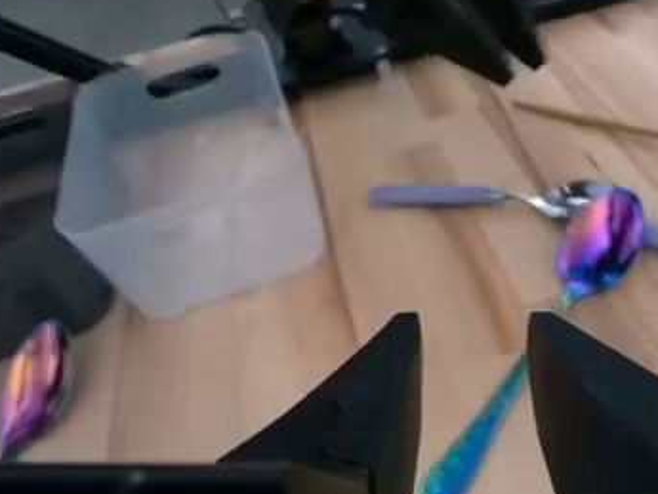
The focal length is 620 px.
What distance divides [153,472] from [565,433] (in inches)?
2.54

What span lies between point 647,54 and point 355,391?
1.712ft

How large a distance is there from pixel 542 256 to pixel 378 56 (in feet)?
0.88

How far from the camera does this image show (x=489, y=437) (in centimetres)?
28.7

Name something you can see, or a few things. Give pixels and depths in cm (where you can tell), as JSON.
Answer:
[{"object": "clear tray", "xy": [191, 178]}, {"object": "iridescent spoon", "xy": [576, 279], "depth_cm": 32.8}]

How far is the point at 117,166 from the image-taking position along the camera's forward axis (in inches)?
20.16

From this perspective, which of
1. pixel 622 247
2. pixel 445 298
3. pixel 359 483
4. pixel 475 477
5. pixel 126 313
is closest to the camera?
pixel 359 483

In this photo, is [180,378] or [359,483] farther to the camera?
[180,378]

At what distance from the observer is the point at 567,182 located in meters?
0.39

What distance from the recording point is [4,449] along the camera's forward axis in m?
0.36

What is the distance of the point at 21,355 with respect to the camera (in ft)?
1.23

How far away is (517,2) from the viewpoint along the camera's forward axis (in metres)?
0.30

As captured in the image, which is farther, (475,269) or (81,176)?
(81,176)

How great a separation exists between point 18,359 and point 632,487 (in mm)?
373

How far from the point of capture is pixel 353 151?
1.591 ft

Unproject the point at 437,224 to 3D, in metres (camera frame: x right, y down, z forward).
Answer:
(0.072, -0.015, 0.402)

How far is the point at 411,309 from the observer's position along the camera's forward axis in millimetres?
358

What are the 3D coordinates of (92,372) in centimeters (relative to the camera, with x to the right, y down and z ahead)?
(-13.5, 7.3, 38.8)
